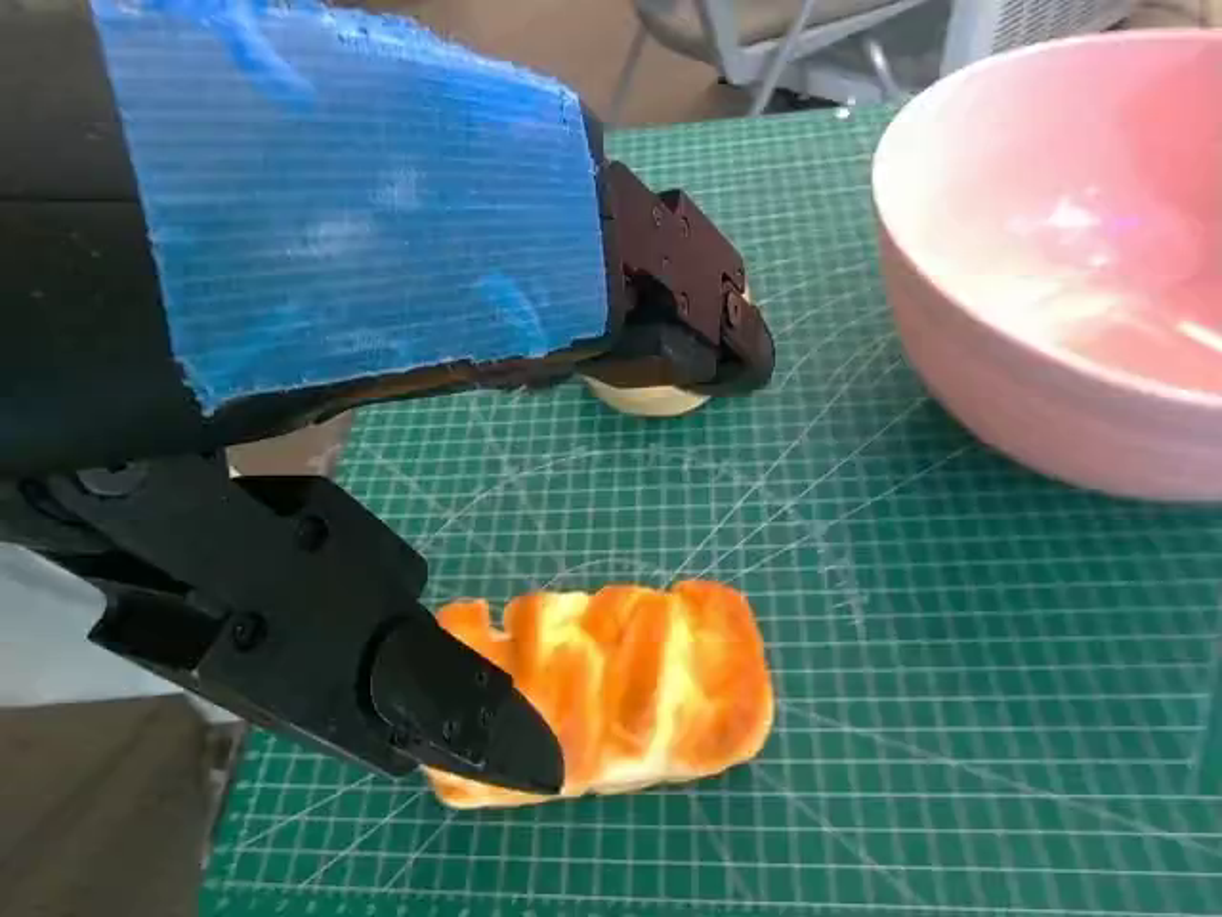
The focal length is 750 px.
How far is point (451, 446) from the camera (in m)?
0.329
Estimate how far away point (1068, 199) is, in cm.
30.9
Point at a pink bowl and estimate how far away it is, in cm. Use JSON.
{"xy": [1051, 180], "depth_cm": 30.5}
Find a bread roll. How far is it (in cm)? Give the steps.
Pixel: (652, 682)
Edges: (598, 593), (621, 791)
Apparent span = sqrt((621 - 598)^2 + (791 - 593)^2) = 199 px
Physical span ≈ 5.6 cm
Distance from the camera = focal length * physical span / apparent span = 750 * 5.6 / 199 = 21.1 cm
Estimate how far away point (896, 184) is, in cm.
25.7
